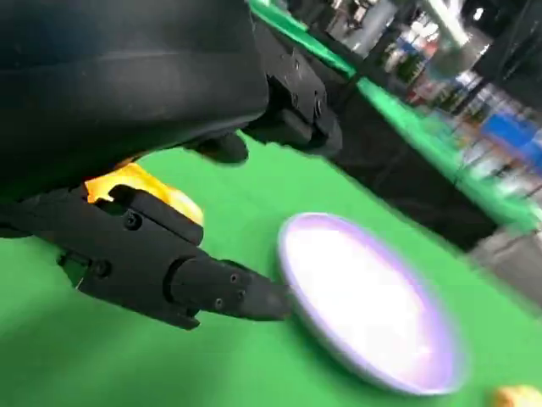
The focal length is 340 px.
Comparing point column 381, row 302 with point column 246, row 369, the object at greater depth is point column 381, row 302.
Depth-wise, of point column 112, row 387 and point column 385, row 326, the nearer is point column 112, row 387.
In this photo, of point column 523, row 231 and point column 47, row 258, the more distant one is point column 523, row 231.
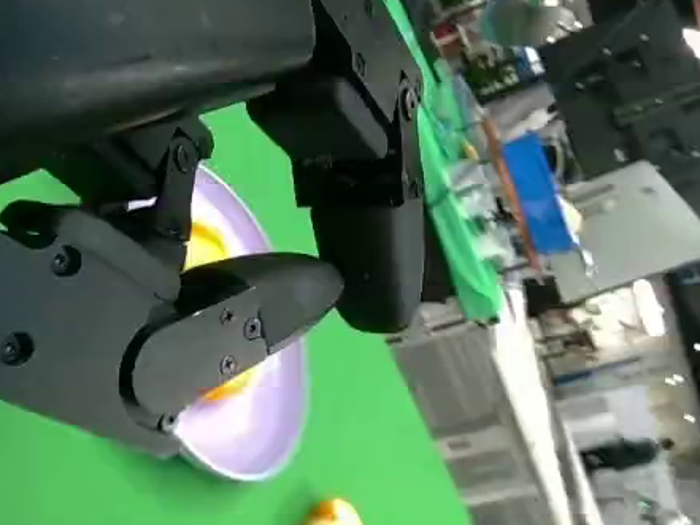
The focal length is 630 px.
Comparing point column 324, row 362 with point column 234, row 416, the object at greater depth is point column 324, row 362.
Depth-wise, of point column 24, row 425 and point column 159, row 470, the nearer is point column 24, row 425.
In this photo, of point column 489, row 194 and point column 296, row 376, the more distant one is point column 489, row 194.
